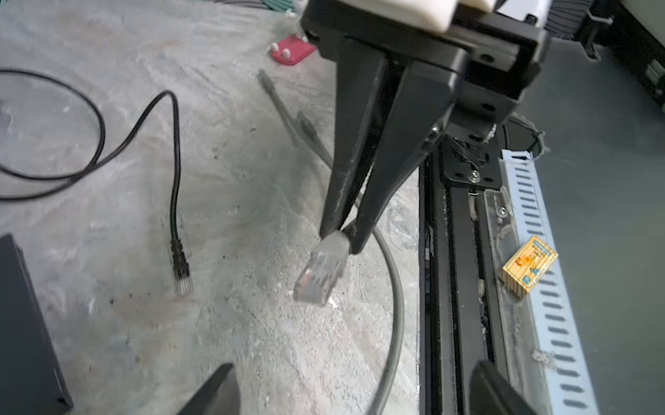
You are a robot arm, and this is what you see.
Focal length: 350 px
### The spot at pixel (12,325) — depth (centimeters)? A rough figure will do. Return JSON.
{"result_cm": 29}

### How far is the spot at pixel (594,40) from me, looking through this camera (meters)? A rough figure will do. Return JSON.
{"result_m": 0.61}

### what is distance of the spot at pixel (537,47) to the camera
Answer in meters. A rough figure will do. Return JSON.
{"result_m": 0.12}

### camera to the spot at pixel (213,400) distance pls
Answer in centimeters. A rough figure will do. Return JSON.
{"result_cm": 8}

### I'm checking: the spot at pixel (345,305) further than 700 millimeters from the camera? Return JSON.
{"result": false}

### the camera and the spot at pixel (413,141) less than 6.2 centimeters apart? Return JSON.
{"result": false}

